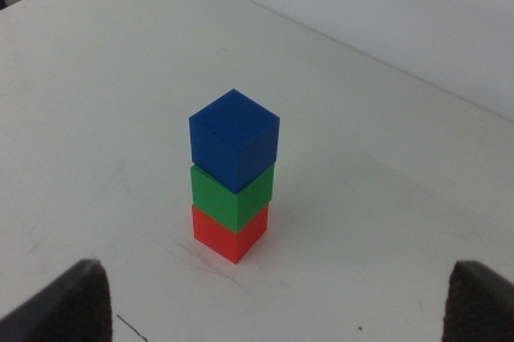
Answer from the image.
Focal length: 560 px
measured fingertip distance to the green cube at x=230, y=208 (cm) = 33.6
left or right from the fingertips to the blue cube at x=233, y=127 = left
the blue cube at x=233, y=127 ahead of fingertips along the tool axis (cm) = 29.2
